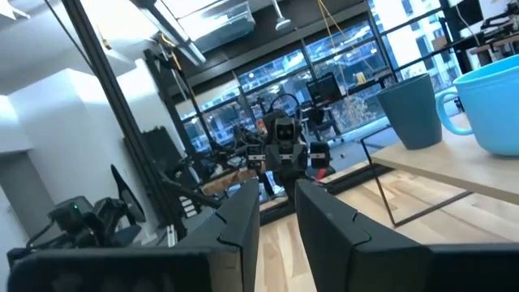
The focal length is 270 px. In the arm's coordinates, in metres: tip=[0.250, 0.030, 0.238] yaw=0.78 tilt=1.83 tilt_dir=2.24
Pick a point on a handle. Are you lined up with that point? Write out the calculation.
Handle: at (451, 126)
Where the gripper would land if lowered straight down: below the image
Error right in the image: about 0.227 m
Error up in the image: about 0.228 m
Image right, in the arm's axes = (cos(yaw), sin(yaw)) = (cos(0.78), sin(0.78)) = (0.711, 0.703)
Image up, in the arm's axes = (-sin(yaw), cos(yaw)) = (-0.703, 0.711)
Move = error right * image right + error up * image up = 0.227 * (0.711, 0.703) + 0.228 * (-0.703, 0.711) = (0.001, 0.322) m
New position = tip + move = (0.250, 0.030) + (0.001, 0.322) = (0.251, 0.352) m
Distance to move = sqrt(0.001^2 + 0.322^2) = 0.322 m
Lined up (within 0.02 m)? 0.322 >= 0.02, so no
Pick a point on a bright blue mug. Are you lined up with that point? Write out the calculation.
Bright blue mug: at (487, 86)
Where the gripper would land if lowered straight down: below the image
Error right in the image: about 0.222 m
Error up in the image: about 0.152 m
Image right, in the arm's axes = (cos(yaw), sin(yaw)) = (cos(0.78), sin(0.78)) = (0.711, 0.703)
Image up, in the arm's axes = (-sin(yaw), cos(yaw)) = (-0.703, 0.711)
Move = error right * image right + error up * image up = 0.222 * (0.711, 0.703) + 0.152 * (-0.703, 0.711) = (0.051, 0.264) m
New position = tip + move = (0.250, 0.030) + (0.051, 0.264) = (0.301, 0.294) m
Distance to move = sqrt(0.051^2 + 0.264^2) = 0.269 m
Lined up (within 0.02 m)? 0.269 >= 0.02, so no
